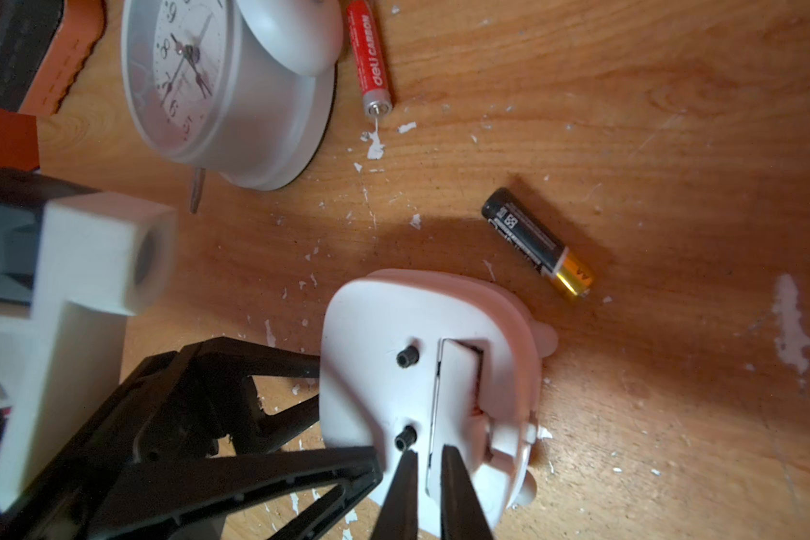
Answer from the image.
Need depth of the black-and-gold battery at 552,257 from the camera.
Approximately 11.8 cm.
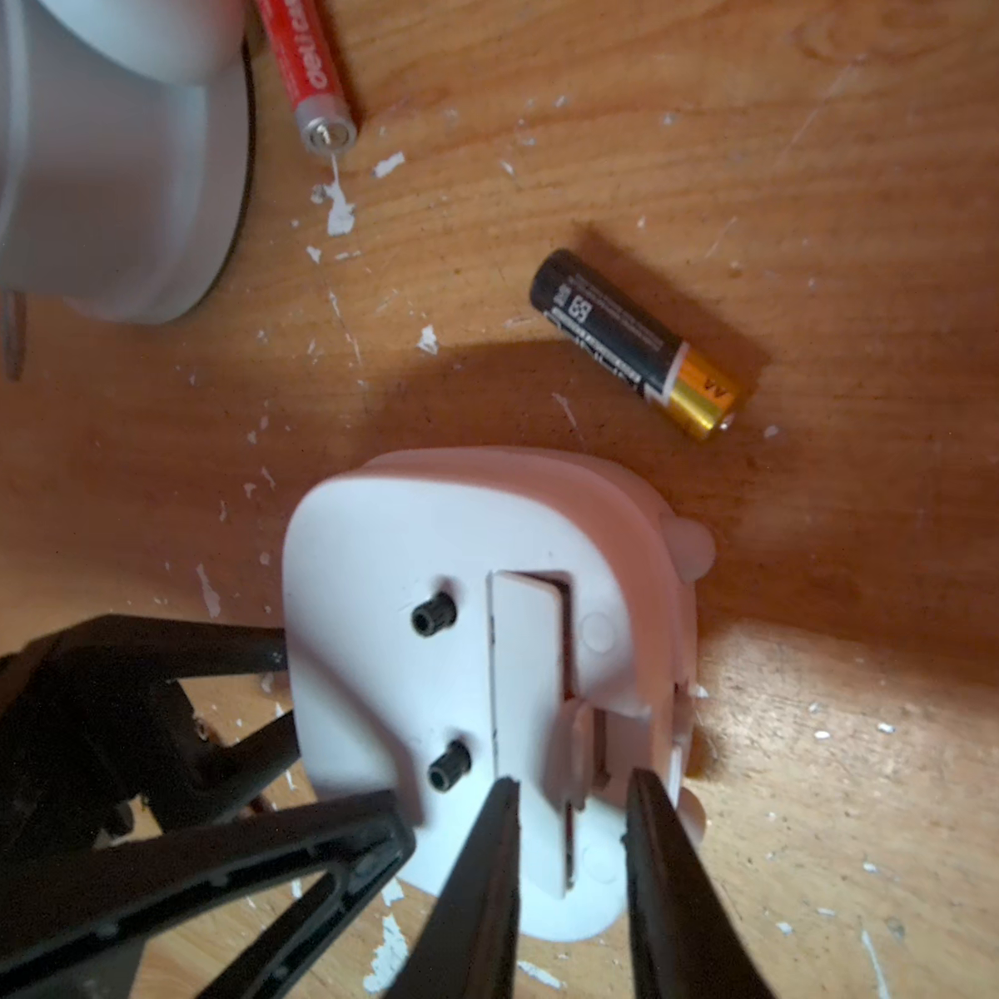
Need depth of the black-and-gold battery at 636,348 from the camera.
Approximately 11.1 cm.
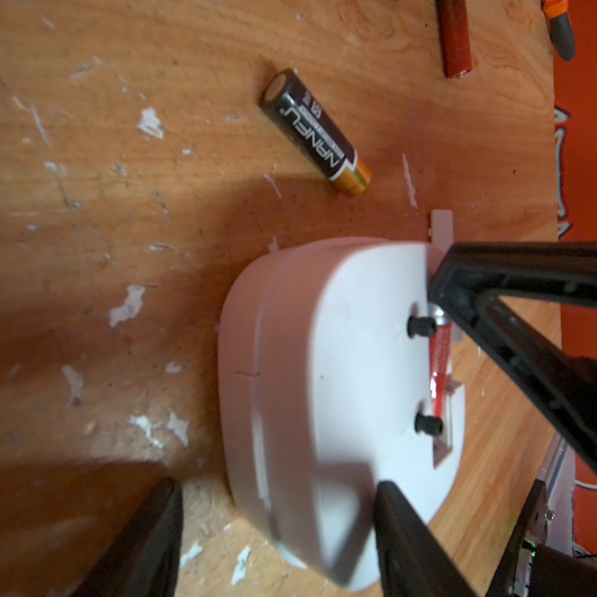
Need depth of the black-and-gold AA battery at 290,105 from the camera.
Approximately 11.1 cm.
